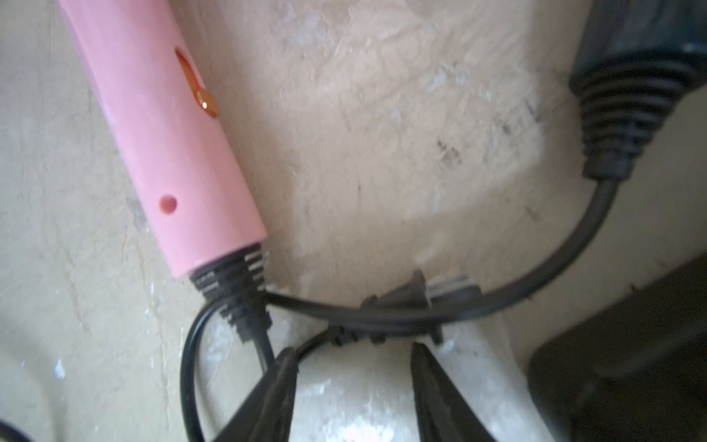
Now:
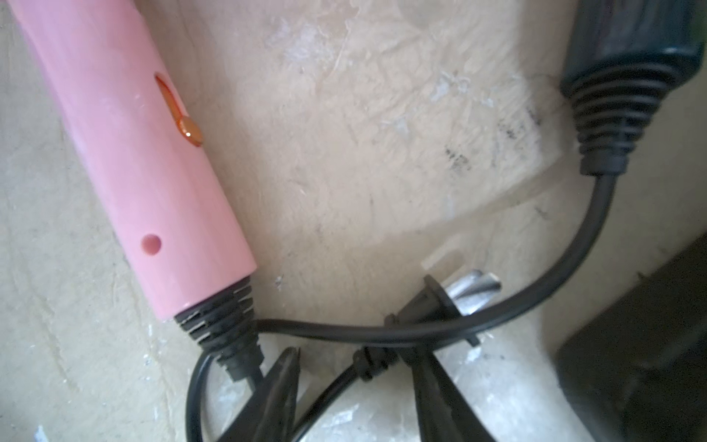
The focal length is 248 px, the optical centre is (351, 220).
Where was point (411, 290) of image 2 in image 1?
[390, 278]
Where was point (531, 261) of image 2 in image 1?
[515, 261]
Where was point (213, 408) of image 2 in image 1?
[202, 365]
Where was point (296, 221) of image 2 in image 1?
[286, 201]
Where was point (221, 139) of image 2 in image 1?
[223, 118]
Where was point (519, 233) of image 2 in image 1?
[505, 232]
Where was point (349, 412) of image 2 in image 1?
[321, 386]
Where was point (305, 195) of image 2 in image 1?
[297, 177]
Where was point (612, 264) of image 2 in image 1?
[602, 272]
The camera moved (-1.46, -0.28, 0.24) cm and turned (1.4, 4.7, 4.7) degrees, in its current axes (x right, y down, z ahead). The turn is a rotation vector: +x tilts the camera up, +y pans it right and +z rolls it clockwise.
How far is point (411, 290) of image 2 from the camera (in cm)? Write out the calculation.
Match in image 1: (390, 278)
Lens distortion: small
Corrected for the turn = (390, 278) rotated by (-1.4, -4.7, -4.7) degrees = (374, 281)
Disparity in x = 374 - 411 = -37 px
Pixels from centre = 374 - 351 = 23 px
Depth = (focal length · move right - pixels from centre · move ahead) / disparity = (248 · (-1.46) - 23 · 0.24) / (-37) = (-362.08 - 5.52) / (-37) = -367.6 / (-37) = 9.9 cm
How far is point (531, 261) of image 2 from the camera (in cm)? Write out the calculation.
Match in image 1: (515, 261)
Lens distortion: small
Corrected for the turn = (515, 261) rotated by (-1.4, -4.7, -4.7) degrees = (491, 253)
Disparity in x = 491 - 531 = -40 px
Pixels from centre = 491 - 351 = 140 px
Depth = (focal length · move right - pixels from centre · move ahead) / disparity = (248 · (-1.46) - 140 · 0.24) / (-40) = (-362.08 - 33.6) / (-40) = -395.68 / (-40) = 9.9 cm
